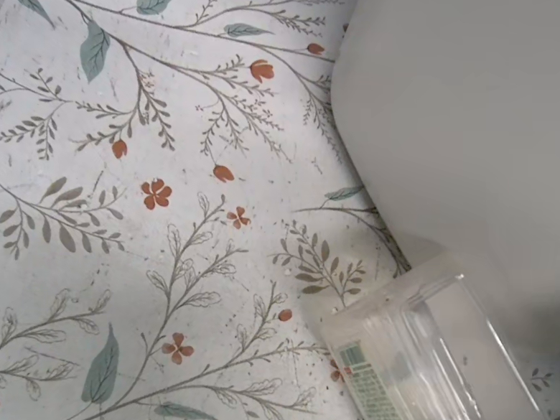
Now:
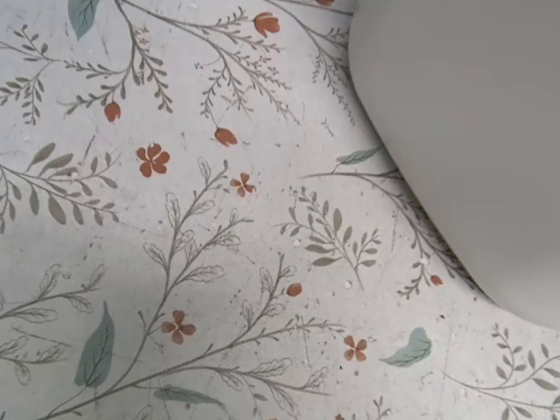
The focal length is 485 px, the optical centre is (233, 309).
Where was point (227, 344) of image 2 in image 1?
[223, 365]
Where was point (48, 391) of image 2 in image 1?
[57, 406]
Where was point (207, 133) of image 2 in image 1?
[206, 170]
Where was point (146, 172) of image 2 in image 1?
[149, 205]
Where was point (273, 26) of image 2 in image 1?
[267, 72]
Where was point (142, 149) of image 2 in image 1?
[146, 184]
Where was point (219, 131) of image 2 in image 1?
[217, 168]
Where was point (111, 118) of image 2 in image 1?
[118, 155]
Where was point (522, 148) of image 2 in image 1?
[486, 194]
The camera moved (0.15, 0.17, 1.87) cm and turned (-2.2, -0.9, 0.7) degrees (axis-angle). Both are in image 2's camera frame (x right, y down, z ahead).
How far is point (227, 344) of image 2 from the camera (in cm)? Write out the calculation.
Same point in image 1: (223, 365)
Lens distortion: small
Corrected for the turn = (223, 365) rotated by (2.2, 0.9, -0.7) degrees = (231, 346)
Parallax in x = 231 − 227 = 4 px, too small to triangulate
Depth by eye ≈ 21.7 cm
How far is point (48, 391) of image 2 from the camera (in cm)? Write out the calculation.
Same point in image 1: (57, 406)
Lens distortion: small, but non-square pixels can throw off triangulation
Depth by eye ≈ 19.9 cm
